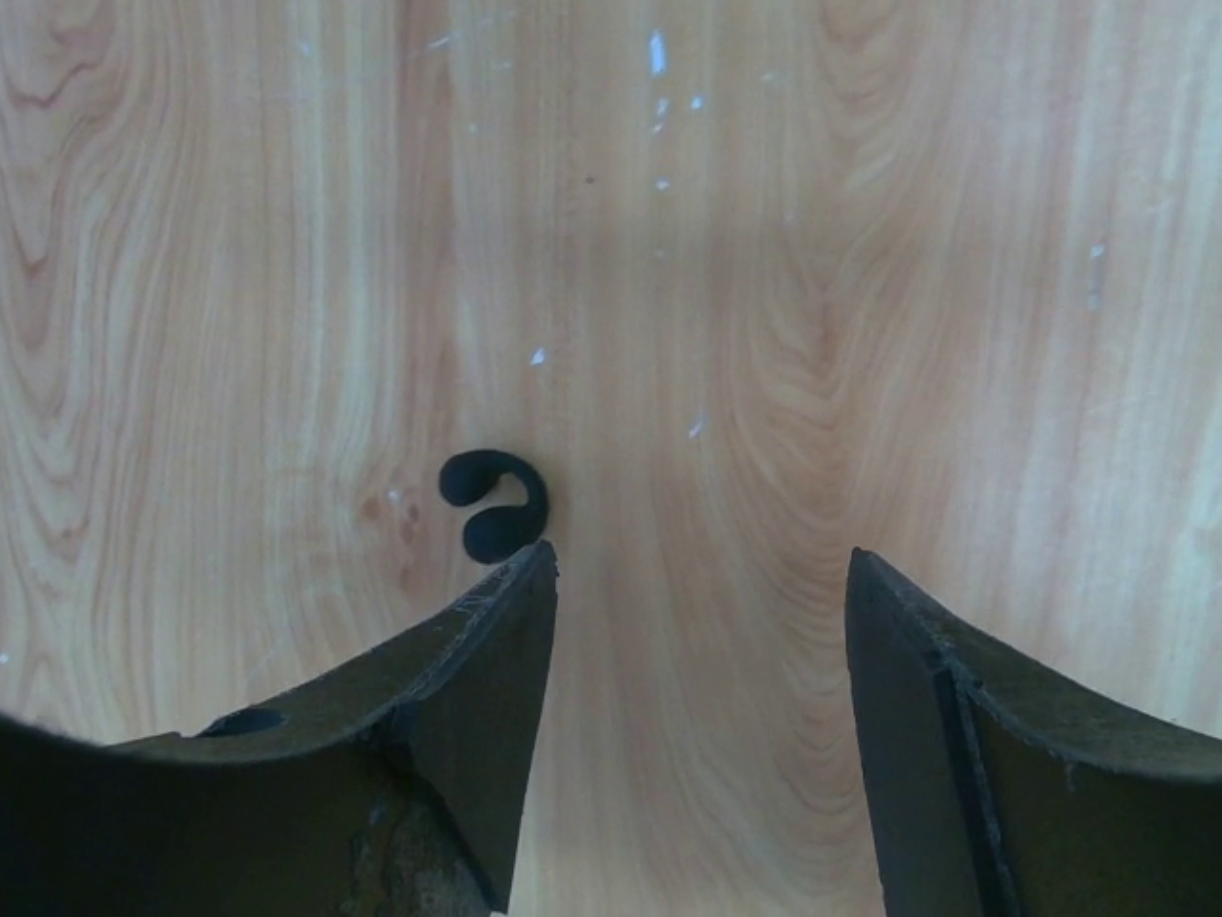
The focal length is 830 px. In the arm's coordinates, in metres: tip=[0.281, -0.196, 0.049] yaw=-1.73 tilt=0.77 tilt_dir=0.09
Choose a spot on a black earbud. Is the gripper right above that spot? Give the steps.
Black earbud: at (505, 526)
Going straight down, the gripper lands at: (740, 517)
Offset right in the picture ≈ -0.053 m
Offset up in the picture ≈ -0.003 m
Picture right, in the arm's axes = (cos(yaw), sin(yaw)) = (cos(-1.73), sin(-1.73)) = (-0.159, -0.987)
Picture up, in the arm's axes = (-sin(yaw), cos(yaw)) = (0.987, -0.159)
Move = offset right × picture right + offset up × picture up = -0.053 × (-0.159, -0.987) + (-0.003) × (0.987, -0.159) = (0.005, 0.053) m
New position = tip + move = (0.281, -0.196) + (0.005, 0.053) = (0.286, -0.143) m
Length of the move = √(0.005² + 0.053²) = 0.053 m
Lined up (within 0.02 m)? 0.053 ≥ 0.02, so no
